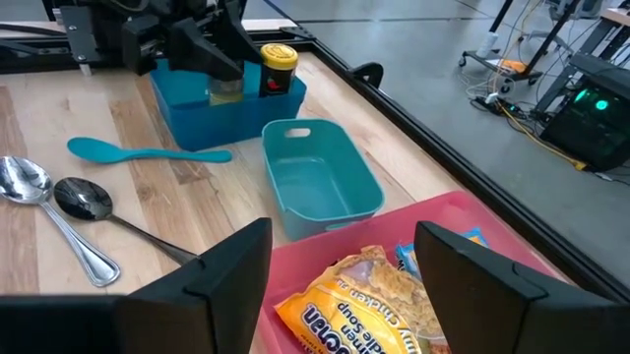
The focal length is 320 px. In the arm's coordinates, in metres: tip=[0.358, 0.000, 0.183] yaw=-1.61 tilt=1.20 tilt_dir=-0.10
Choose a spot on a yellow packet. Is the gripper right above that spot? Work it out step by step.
Yellow packet: pixel (361, 313)
Where the gripper would land: below the image
Gap right in the image ≈ 0.053 m
Gap up in the image ≈ 0.047 m
Image right, in the arm's axes = (cos(yaw), sin(yaw)) = (cos(-1.61), sin(-1.61)) = (-0.039, -0.999)
Image up, in the arm's axes = (-sin(yaw), cos(yaw)) = (0.999, -0.039)
Move = gap right × image right + gap up × image up = 0.053 × (-0.039, -0.999) + 0.047 × (0.999, -0.039) = (0.045, -0.055) m
New position = tip + move = (0.358, 0.000) + (0.045, -0.055) = (0.403, -0.055) m
Distance to move = √(0.045² + (-0.055)²) = 0.071 m
Lined up (within 0.02 m)? 0.071 ≥ 0.02, so no
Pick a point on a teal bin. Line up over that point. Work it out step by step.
Teal bin: pixel (329, 192)
Where the gripper would land: below the image
Gap right in the image ≈ 0.039 m
Gap up in the image ≈ 0.216 m
Image right, in the arm's axes = (cos(yaw), sin(yaw)) = (cos(-1.61), sin(-1.61)) = (-0.039, -0.999)
Image up, in the arm's axes = (-sin(yaw), cos(yaw)) = (0.999, -0.039)
Move = gap right × image right + gap up × image up = 0.039 × (-0.039, -0.999) + 0.216 × (0.999, -0.039) = (0.214, -0.047) m
New position = tip + move = (0.358, 0.000) + (0.214, -0.047) = (0.572, -0.047) m
Distance to move = √(0.214² + (-0.047)²) = 0.219 m
Lined up already (within 0.02 m)? 0.219 ≥ 0.02, so no
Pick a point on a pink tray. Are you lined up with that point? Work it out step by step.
Pink tray: pixel (300, 260)
Where the gripper would land: below the image
Gap right in the image ≈ 0.003 m
Gap up in the image ≈ 0.088 m
Image right, in the arm's axes = (cos(yaw), sin(yaw)) = (cos(-1.61), sin(-1.61)) = (-0.039, -0.999)
Image up, in the arm's axes = (-sin(yaw), cos(yaw)) = (0.999, -0.039)
Move = gap right × image right + gap up × image up = 0.003 × (-0.039, -0.999) + 0.088 × (0.999, -0.039) = (0.088, -0.006) m
New position = tip + move = (0.358, 0.000) + (0.088, -0.006) = (0.446, -0.006) m
Distance to move = √(0.088² + (-0.006)²) = 0.088 m
Lined up (within 0.02 m)? 0.088 ≥ 0.02, so no
